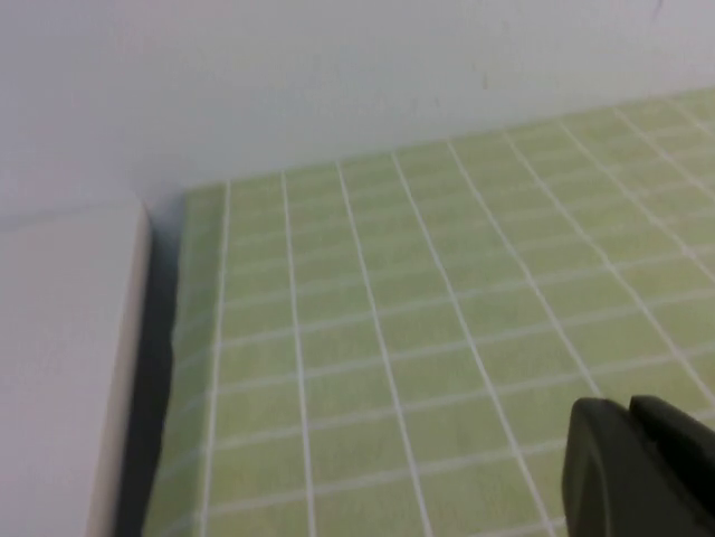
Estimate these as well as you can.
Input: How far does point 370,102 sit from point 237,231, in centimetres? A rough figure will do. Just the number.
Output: 16
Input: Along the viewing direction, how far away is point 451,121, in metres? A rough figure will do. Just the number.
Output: 0.60
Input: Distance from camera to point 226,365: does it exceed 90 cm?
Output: No.
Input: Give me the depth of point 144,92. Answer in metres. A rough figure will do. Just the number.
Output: 0.55
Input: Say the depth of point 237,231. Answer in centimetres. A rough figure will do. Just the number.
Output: 53
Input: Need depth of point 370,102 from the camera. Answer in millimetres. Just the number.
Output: 581
